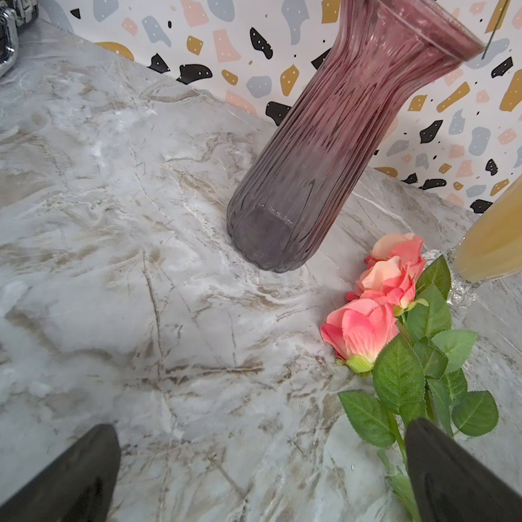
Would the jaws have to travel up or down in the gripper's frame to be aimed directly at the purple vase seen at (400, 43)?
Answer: Move up.
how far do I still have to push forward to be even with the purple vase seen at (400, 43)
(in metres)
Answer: About 0.137 metres.
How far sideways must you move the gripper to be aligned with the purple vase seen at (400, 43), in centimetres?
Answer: About 7.7 centimetres to the right.
